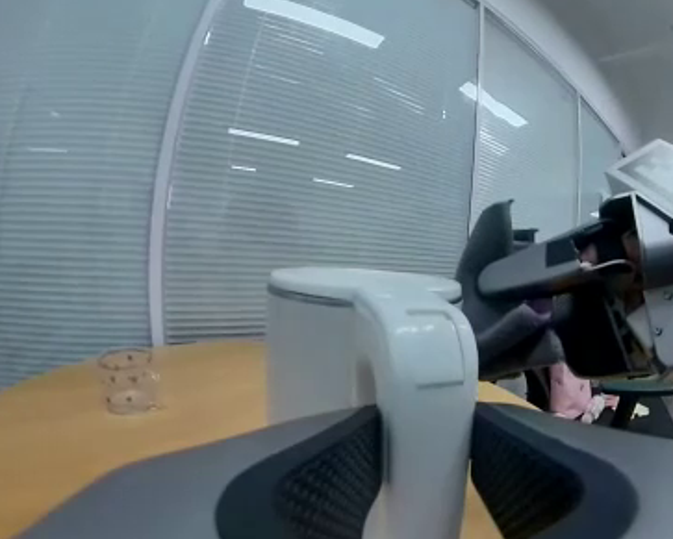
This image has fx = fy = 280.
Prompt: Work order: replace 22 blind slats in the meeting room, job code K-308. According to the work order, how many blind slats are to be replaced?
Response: 22 blind slats

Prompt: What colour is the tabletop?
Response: The tabletop is a light orange-brown, like wood.

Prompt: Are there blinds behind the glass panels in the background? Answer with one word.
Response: Yes

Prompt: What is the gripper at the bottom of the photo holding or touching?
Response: It is gripping the handle of a white kettle or pitcher.

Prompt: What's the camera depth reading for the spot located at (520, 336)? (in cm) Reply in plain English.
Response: Around 14.2 centimeters.

